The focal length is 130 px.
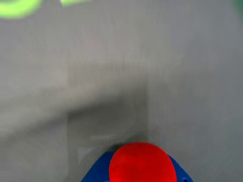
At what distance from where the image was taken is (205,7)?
88mm

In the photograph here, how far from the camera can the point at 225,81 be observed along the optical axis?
0.312ft

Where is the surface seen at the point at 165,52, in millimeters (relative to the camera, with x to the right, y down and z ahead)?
(30, -27, 88)

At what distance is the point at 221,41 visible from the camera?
0.09m

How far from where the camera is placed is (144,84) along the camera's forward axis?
8.9cm

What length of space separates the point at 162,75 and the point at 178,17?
3.9 cm

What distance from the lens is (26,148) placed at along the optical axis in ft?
0.28

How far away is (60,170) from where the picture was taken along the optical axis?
8.9cm

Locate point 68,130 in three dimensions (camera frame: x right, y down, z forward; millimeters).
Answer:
(-34, 25, 86)

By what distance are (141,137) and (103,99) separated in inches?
1.48

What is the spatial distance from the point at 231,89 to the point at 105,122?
0.310 ft

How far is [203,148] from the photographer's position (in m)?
0.10

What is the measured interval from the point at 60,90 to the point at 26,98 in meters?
0.02

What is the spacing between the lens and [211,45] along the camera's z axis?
9.1 cm

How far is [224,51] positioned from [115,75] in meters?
0.08

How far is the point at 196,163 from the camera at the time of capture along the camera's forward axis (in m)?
0.10

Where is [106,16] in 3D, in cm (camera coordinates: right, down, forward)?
(-0.9, -4.7, 8.1)

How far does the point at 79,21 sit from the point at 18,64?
0.146 ft
